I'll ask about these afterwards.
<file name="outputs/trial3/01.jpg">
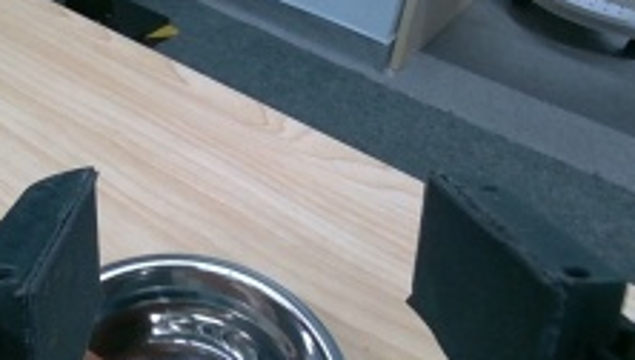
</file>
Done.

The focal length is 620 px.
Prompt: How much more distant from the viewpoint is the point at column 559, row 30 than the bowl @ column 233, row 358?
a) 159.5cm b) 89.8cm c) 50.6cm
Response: a

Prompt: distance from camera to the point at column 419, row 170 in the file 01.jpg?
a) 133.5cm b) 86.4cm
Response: a

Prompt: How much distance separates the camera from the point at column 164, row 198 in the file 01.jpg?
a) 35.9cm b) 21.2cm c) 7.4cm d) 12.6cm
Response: a

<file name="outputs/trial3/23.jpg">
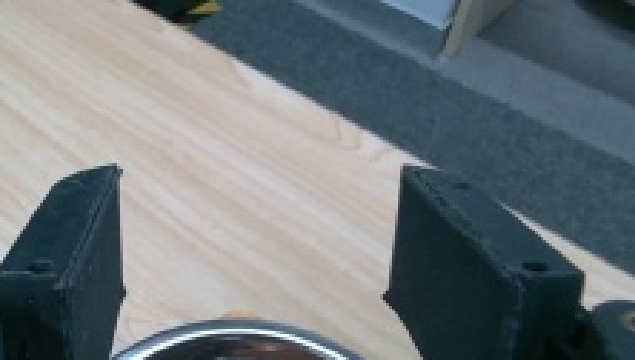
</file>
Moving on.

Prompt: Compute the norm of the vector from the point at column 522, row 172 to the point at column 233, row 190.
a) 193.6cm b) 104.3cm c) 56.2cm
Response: b

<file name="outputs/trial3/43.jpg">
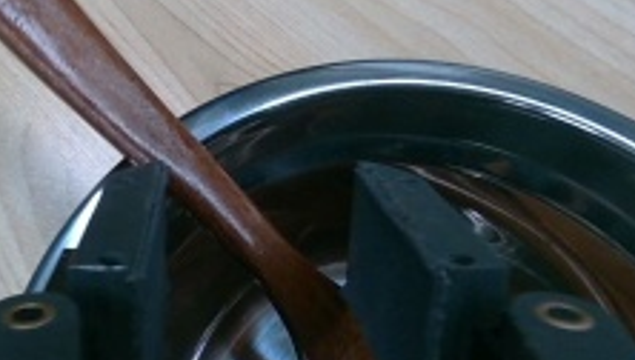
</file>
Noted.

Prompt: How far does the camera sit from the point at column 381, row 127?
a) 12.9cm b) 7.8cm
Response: a

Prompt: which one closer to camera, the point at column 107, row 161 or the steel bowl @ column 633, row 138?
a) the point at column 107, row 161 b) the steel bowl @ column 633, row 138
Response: b

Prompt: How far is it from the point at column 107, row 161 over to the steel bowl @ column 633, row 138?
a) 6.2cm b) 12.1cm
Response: b

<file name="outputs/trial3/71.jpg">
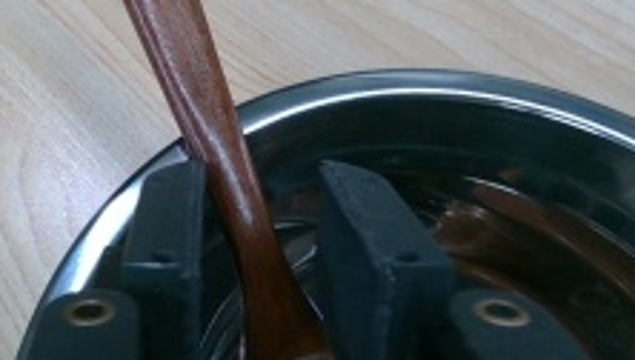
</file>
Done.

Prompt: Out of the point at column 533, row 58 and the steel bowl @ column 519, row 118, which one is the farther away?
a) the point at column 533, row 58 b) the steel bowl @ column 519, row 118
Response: a

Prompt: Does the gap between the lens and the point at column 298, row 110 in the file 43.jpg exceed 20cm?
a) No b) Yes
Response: a

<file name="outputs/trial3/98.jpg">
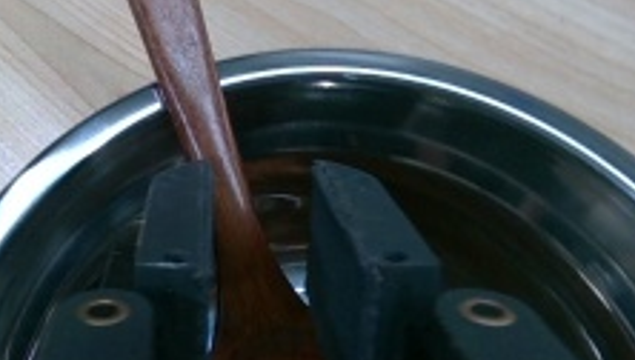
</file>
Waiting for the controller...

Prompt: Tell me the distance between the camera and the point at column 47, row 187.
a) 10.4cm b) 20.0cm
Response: a

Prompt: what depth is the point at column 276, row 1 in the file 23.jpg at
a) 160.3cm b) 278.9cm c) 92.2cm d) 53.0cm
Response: a

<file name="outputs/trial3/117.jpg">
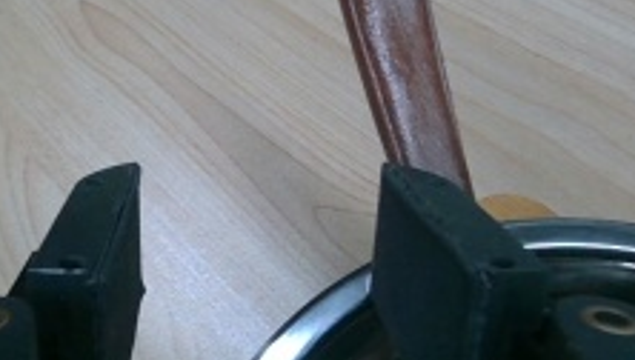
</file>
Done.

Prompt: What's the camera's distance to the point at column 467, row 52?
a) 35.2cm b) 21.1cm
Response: b

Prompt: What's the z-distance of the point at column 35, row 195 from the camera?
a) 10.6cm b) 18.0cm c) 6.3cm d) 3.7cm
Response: b

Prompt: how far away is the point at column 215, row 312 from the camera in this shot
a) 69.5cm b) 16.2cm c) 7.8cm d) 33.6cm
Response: b

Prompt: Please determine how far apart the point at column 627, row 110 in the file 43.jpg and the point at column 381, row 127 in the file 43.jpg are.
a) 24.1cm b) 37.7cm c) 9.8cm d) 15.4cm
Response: c

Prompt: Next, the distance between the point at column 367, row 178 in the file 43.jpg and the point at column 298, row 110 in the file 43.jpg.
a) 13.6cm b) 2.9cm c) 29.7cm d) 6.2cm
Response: b

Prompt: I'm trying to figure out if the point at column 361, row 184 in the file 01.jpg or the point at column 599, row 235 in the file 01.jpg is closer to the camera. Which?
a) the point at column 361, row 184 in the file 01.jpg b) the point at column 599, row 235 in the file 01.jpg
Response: a

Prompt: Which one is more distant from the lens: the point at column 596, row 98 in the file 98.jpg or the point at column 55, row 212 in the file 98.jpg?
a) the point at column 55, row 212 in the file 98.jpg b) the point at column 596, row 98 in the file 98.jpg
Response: b

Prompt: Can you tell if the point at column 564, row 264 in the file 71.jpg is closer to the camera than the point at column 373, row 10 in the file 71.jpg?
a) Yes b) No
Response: a

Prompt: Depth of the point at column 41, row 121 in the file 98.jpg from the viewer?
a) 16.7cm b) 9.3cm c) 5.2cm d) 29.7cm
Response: a

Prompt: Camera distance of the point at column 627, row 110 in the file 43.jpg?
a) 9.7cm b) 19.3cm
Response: b

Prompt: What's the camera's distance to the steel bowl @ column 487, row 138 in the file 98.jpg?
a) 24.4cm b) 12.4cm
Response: b

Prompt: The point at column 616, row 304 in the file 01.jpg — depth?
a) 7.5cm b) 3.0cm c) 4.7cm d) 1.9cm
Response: a

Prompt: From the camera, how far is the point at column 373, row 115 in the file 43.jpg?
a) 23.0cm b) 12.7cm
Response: b

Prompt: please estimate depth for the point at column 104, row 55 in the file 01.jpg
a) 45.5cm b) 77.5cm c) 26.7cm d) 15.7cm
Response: a

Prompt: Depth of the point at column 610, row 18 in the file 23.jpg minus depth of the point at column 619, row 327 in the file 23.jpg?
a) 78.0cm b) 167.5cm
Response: b

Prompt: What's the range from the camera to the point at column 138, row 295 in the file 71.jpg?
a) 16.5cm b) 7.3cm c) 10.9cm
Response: b

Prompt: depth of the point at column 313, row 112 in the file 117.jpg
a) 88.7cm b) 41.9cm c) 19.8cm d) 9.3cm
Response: c

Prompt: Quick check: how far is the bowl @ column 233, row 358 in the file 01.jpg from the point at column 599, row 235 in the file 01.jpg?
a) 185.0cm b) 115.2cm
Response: b

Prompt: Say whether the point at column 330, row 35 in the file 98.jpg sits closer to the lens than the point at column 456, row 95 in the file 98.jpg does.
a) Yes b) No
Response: b

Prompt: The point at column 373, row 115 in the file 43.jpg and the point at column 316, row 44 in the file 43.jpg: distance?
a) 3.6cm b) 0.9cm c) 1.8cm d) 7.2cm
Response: d

